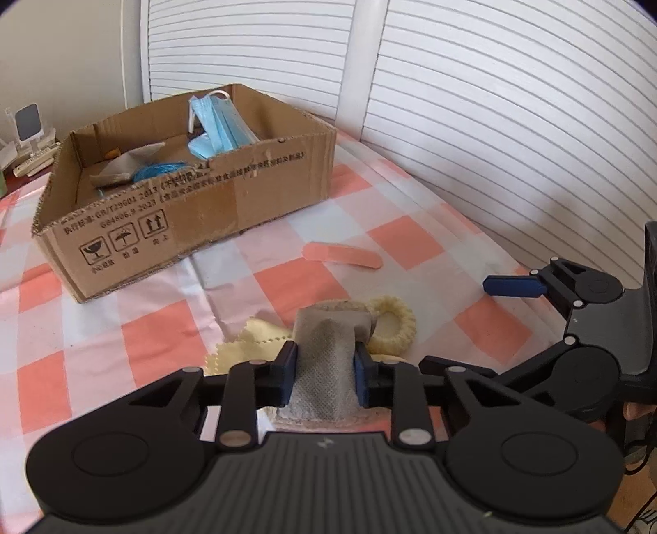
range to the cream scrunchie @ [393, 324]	21.5 cm.
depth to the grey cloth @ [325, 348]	13.6 cm.
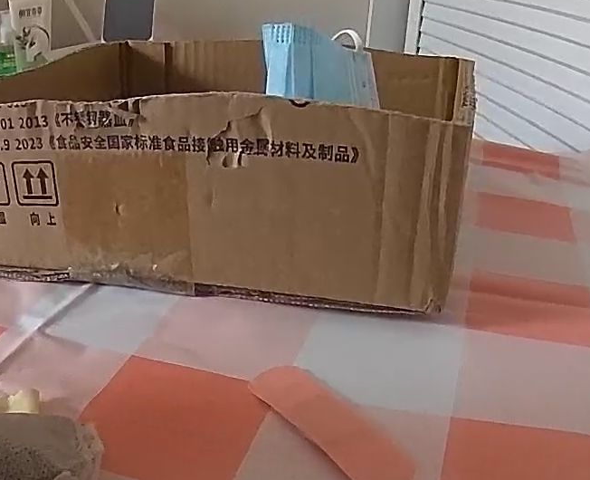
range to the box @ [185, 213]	25.5 cm.
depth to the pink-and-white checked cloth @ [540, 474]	18.0 cm.
